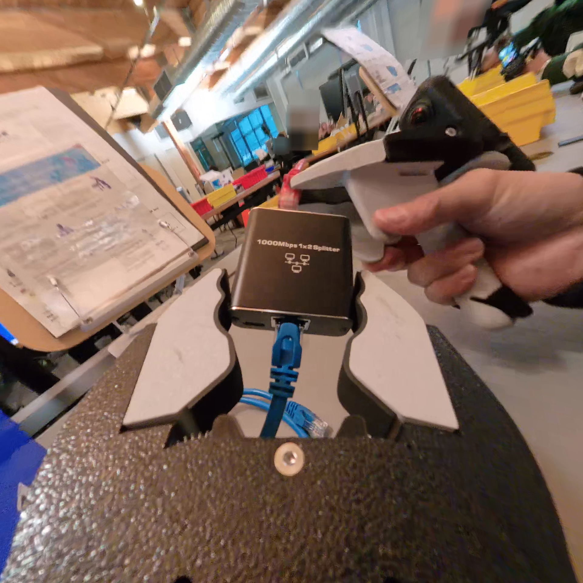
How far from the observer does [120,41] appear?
3.511m

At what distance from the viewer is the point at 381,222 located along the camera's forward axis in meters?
0.135

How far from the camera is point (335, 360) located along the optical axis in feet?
0.802

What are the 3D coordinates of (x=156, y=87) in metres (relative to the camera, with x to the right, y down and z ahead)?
(-2.571, -3.869, 4.648)

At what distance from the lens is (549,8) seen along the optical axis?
729 millimetres

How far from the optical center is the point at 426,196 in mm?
134

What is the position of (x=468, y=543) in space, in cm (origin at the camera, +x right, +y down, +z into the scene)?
(2.8, 4.0, 3.9)

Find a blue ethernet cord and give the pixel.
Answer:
(284, 356)

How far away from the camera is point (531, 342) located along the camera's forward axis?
0.180 metres

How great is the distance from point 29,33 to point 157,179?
4.696m

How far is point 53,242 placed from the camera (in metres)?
0.393

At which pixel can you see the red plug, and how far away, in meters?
[288,194], 0.149 meters

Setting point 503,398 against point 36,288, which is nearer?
point 503,398

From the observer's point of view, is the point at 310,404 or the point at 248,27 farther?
the point at 248,27

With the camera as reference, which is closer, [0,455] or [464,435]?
[464,435]

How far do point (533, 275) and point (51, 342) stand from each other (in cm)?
54.2

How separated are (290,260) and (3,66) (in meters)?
5.961

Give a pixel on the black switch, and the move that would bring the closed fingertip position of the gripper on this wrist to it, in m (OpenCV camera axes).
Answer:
(294, 261), offset (0.002, -0.003, -0.031)

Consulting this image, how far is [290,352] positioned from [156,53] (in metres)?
6.989

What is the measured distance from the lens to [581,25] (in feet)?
2.186
